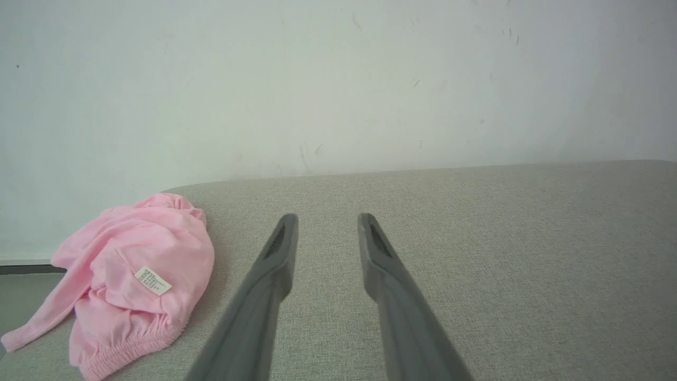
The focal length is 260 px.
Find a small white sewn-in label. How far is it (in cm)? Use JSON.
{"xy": [149, 278], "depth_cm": 21.2}
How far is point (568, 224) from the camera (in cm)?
31.1
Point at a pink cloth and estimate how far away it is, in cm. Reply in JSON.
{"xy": [149, 234], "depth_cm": 24.9}
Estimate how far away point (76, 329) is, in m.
0.232
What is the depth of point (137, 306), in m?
0.214
